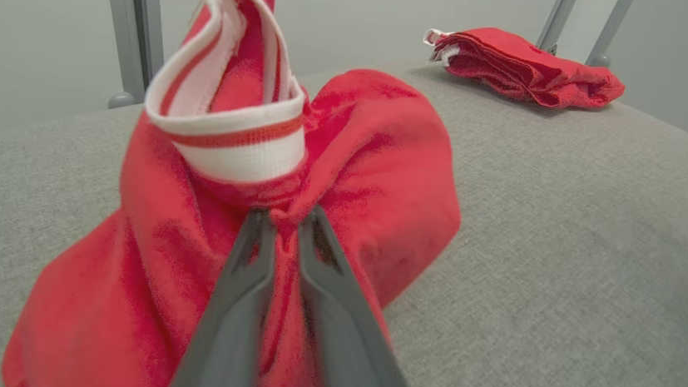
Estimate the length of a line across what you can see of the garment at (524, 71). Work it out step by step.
Real size ≈ 19.5 cm
Endpoints: (426, 35), (609, 102)
Size in pixels = √((609 - 426)² + (102 - 35)²) = 195 px
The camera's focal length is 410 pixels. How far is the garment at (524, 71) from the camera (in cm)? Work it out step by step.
Distance from the camera = focal length · real size / size in pixels = 410 · 19.5 / 195 = 41.0 cm
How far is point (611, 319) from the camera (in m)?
0.191
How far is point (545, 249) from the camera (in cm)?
22.4
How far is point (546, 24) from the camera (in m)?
1.050
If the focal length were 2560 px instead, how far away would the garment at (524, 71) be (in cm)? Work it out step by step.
Distance from the camera = focal length · real size / size in pixels = 2560 · 19.5 / 195 = 256.0 cm
